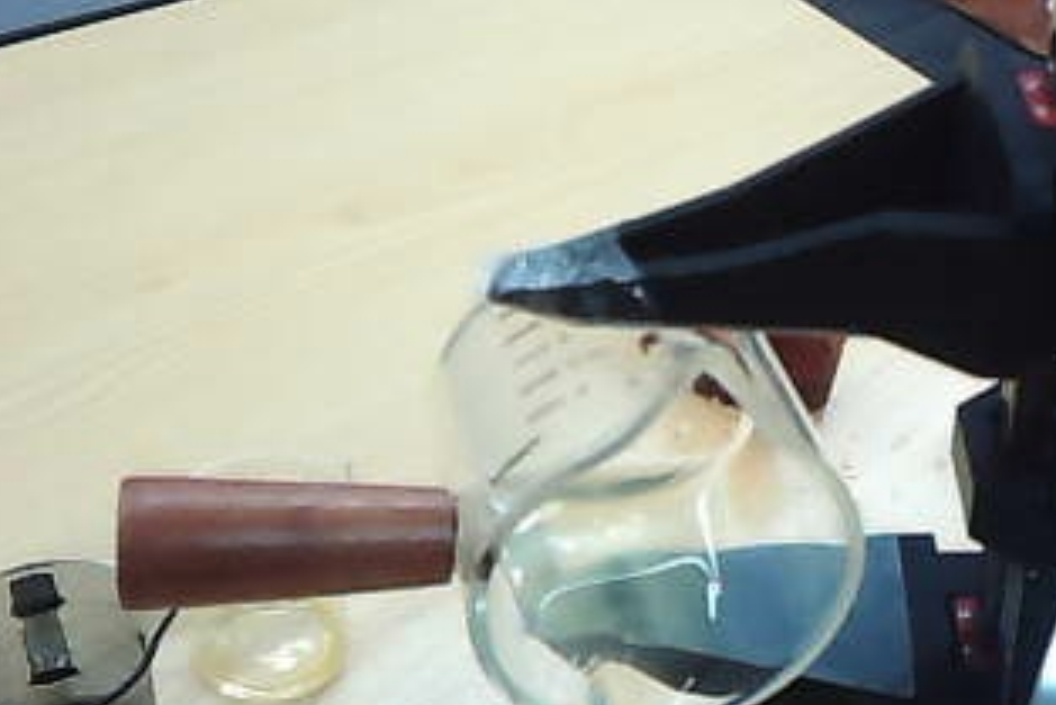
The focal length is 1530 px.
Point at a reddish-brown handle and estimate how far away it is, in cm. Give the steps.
Pixel: (200, 544)
Opposite edges: (119, 541), (453, 541)
Size in the image = 453 − 119 = 334 px
True size ≈ 4.5 cm
Depth = focal length × true size / size in the image = 1530 × 4.5 / 334 = 20.6 cm
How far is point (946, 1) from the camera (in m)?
2.80
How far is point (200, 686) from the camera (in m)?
0.50
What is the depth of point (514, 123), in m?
0.77
